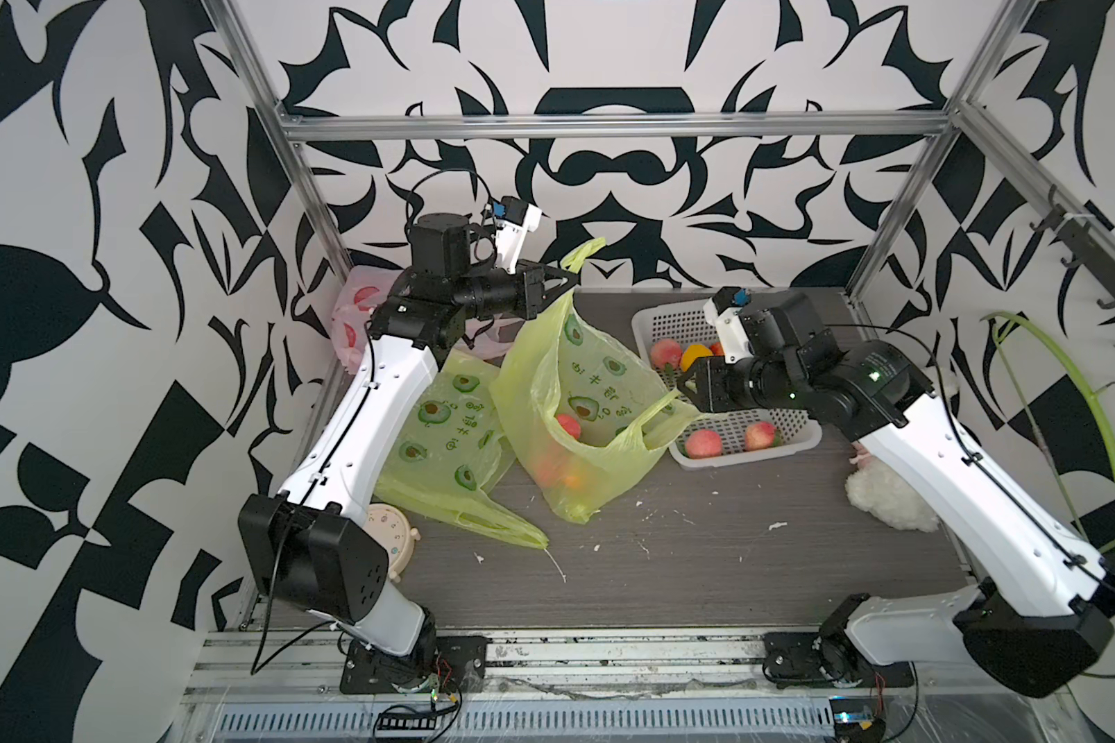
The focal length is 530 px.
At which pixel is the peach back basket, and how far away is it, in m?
(760, 434), 0.925 m
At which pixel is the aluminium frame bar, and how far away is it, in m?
(292, 123), 0.930 m
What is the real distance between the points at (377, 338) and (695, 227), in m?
0.800
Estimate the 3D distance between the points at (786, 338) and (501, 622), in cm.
60.5
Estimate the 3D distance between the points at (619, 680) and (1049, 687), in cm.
50.1
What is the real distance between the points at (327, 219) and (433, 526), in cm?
66.6
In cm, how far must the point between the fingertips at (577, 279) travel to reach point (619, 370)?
15.1
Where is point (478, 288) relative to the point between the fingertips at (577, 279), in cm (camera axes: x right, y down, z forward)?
-11.7, 2.3, -9.3
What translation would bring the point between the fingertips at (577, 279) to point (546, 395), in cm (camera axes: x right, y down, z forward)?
-4.4, 16.1, 2.2
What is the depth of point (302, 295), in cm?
105.2
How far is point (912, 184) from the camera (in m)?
1.031
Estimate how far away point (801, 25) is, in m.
0.839
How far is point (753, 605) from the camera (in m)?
0.807
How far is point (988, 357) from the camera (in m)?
0.875
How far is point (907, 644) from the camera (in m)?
0.567
